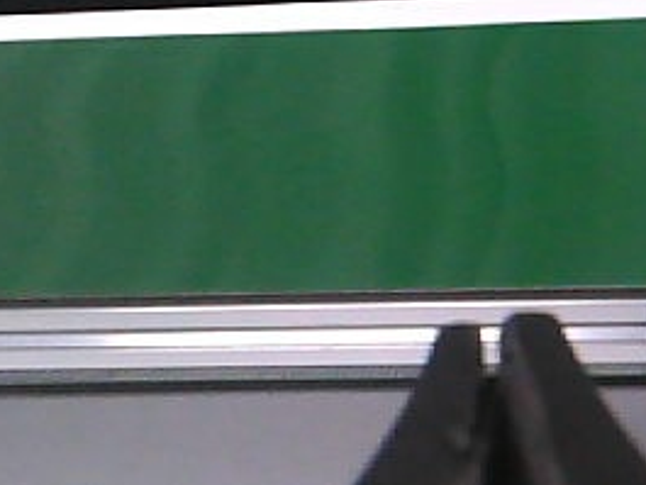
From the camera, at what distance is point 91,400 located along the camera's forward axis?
395 mm

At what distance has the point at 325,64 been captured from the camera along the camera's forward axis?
1.338ft

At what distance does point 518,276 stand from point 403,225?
4.0 centimetres

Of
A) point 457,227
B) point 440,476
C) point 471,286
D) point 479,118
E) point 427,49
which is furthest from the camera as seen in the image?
point 427,49

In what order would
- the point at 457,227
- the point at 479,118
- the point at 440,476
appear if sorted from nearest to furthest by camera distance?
the point at 440,476 < the point at 457,227 < the point at 479,118

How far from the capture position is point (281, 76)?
40.4 centimetres

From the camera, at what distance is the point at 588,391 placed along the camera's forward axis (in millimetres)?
97

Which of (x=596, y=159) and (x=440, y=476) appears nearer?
(x=440, y=476)

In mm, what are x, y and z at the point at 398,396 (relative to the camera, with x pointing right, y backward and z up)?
(23, -374, -46)

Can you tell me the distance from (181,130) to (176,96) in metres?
0.023

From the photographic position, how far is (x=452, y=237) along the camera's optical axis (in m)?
0.317

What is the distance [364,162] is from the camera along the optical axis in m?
0.353

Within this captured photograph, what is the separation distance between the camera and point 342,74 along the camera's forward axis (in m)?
0.400

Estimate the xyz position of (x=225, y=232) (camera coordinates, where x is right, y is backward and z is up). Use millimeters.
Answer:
(-26, -335, 3)

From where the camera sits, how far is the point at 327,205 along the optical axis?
1.111 ft

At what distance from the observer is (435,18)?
1.901 ft

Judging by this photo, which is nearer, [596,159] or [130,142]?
[596,159]

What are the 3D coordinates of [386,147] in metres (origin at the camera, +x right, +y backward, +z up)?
(0.019, -0.359, 0.028)

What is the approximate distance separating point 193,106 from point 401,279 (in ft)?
0.399

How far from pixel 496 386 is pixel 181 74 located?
32.9 centimetres

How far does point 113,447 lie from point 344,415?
0.068 metres

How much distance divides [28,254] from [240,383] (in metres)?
0.080
